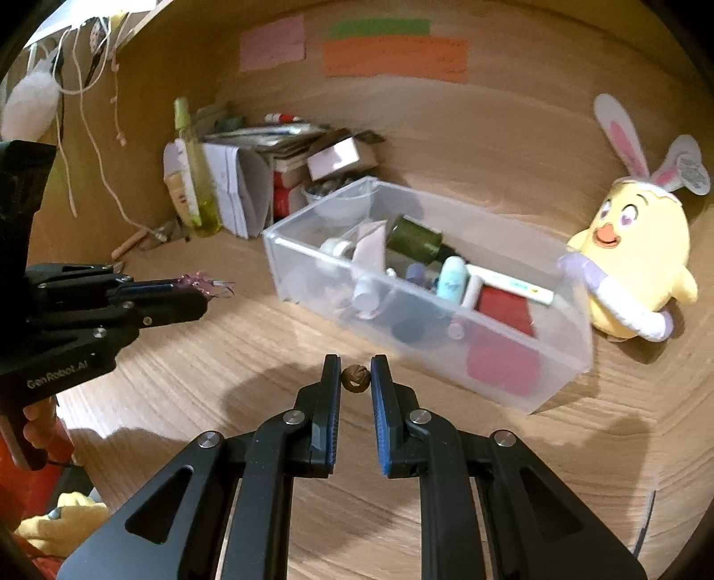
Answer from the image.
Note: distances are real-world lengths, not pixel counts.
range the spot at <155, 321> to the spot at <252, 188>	26.1cm
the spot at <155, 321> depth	11.6cm
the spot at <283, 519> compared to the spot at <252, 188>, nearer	The spot at <283, 519>
